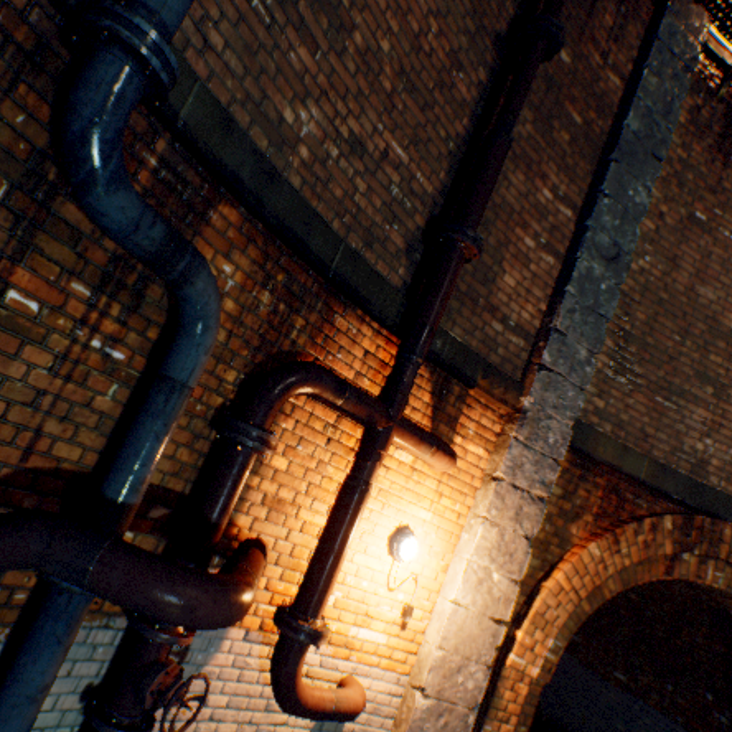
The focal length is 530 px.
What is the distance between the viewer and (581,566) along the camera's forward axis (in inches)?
207

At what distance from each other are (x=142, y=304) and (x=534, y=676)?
4818mm

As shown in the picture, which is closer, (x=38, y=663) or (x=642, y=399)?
(x=38, y=663)

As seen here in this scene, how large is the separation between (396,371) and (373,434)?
49 cm

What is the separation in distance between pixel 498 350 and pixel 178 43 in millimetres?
3615

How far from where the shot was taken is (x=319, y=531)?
3950 mm

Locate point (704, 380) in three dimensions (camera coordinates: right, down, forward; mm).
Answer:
(3701, 171, 6160)

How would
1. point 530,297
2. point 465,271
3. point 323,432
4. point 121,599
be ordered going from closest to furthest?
point 121,599 → point 323,432 → point 465,271 → point 530,297

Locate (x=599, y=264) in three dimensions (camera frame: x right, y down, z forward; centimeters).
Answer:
(229, -99, 549)

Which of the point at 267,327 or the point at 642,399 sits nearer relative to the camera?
the point at 267,327

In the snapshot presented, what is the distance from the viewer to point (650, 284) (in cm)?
608

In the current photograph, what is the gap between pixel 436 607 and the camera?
468 centimetres

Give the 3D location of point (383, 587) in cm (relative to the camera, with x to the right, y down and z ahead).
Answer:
(13, 186, 439)

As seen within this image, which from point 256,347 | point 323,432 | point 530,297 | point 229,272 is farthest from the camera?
point 530,297

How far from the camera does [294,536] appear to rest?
3804mm

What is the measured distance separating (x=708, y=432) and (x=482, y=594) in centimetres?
328

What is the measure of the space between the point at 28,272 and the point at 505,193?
4132 mm

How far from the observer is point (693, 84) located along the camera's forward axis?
655 cm

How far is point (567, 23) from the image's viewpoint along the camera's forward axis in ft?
17.9

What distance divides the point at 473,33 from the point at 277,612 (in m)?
4.79

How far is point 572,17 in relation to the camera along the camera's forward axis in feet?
18.1

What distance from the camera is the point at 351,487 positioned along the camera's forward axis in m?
3.64
